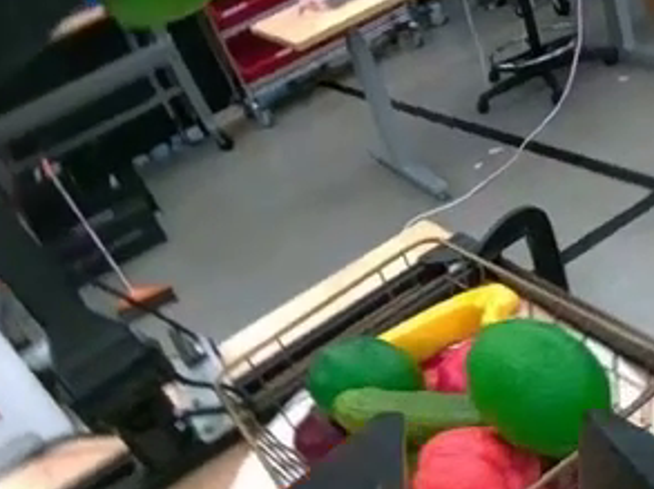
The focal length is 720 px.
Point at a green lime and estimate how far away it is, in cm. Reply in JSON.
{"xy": [539, 380], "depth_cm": 38.0}
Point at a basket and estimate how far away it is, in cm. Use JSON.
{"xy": [425, 255], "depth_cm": 79.3}
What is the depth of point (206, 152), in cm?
433.6
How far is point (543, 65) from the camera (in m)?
3.295
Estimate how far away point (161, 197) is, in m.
3.948
